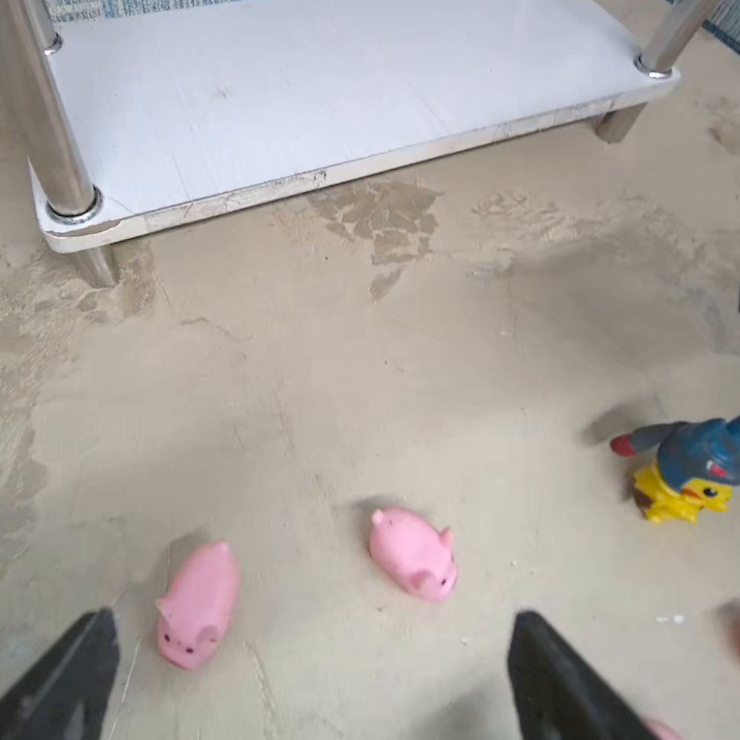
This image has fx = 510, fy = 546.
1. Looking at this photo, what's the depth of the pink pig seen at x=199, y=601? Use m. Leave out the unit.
0.229
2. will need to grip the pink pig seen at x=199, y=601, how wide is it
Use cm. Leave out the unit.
3.1
